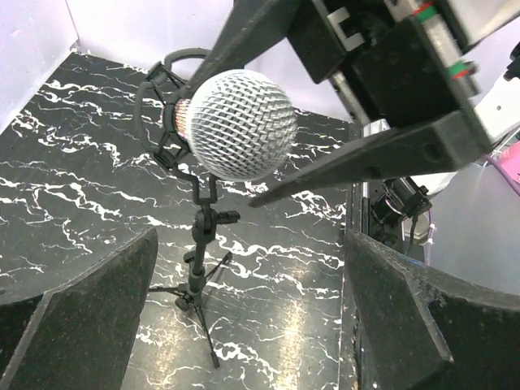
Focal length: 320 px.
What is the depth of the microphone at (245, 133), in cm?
15.0
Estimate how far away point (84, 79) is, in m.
0.726
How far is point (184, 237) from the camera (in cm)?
56.8
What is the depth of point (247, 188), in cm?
64.4
